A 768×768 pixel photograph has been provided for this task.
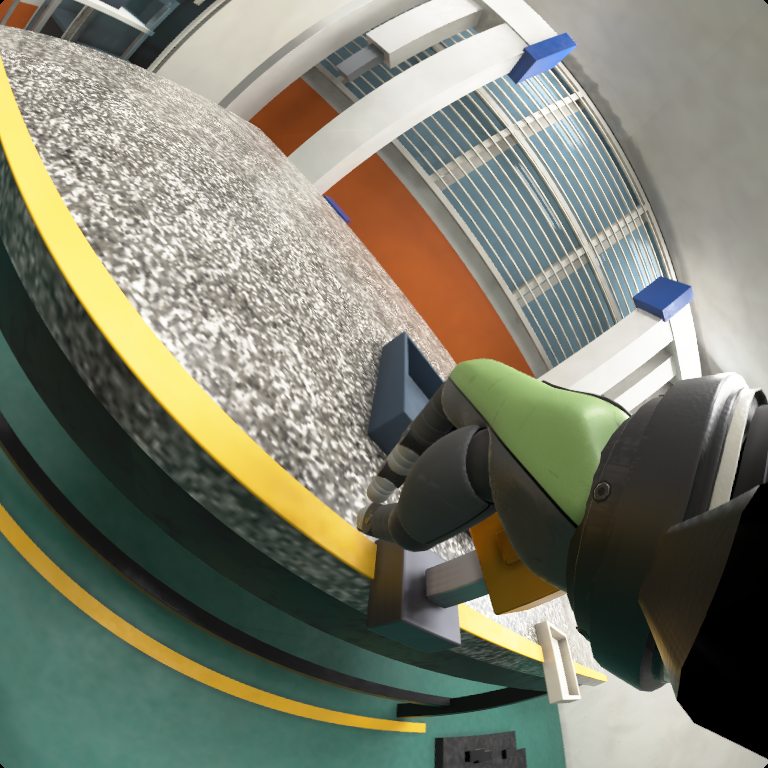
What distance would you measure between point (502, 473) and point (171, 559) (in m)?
1.03

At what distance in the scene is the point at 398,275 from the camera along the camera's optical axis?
2769 millimetres

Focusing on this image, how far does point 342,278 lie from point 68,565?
3.130 ft

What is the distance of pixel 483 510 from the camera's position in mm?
86

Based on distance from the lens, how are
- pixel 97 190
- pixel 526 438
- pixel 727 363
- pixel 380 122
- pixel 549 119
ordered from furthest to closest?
1. pixel 727 363
2. pixel 549 119
3. pixel 380 122
4. pixel 97 190
5. pixel 526 438

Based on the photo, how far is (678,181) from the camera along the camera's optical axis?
156.5 cm

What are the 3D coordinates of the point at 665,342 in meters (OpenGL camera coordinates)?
(2.394, 0.353, -2.027)

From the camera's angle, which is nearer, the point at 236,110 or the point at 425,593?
the point at 425,593

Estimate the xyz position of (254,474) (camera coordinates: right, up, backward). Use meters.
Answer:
(-0.069, -0.048, -0.160)

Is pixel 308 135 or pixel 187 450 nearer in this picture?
pixel 187 450

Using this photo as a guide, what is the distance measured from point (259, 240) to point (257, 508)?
31.2 cm

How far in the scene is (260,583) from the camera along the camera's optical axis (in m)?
0.25

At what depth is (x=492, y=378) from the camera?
0.339ft

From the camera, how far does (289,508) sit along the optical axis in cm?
16.7

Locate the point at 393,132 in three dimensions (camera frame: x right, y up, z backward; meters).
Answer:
(0.061, 1.609, -1.652)

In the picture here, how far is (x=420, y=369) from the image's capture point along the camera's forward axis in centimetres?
52.2

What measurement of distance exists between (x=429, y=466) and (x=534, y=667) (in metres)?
0.53

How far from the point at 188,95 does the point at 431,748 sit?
2.46m

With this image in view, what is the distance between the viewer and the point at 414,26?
116.0 cm

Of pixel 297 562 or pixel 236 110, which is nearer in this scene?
pixel 297 562

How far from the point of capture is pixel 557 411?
67 millimetres

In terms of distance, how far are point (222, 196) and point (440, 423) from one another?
14.89 inches

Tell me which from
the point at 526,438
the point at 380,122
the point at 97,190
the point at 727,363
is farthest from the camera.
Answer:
the point at 727,363
